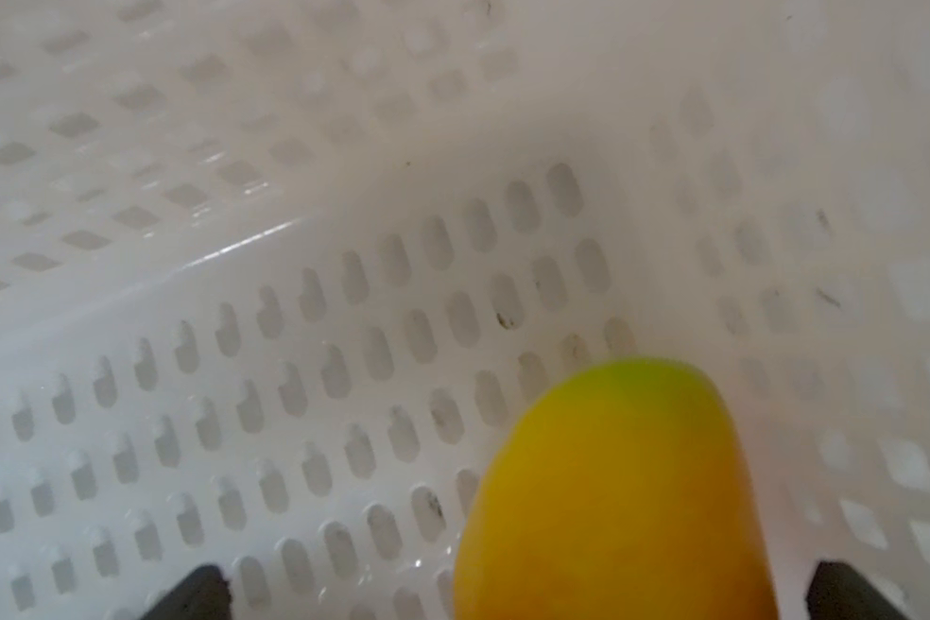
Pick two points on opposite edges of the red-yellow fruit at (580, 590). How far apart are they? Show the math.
Real size ≈ 4.6 cm
Opposite edges: (455, 590), (774, 590)
Apparent size = 774 - 455 = 319 px
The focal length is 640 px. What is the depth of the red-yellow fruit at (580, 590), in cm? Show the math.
Distance = focal length · real size / apparent size = 640 · 4.6 / 319 = 9.2 cm
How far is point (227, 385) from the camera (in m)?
0.135
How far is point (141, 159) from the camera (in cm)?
10.7
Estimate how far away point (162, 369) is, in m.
0.136
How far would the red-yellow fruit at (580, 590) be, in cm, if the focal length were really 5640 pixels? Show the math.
Distance = focal length · real size / apparent size = 5640 · 4.6 / 319 = 81.3 cm
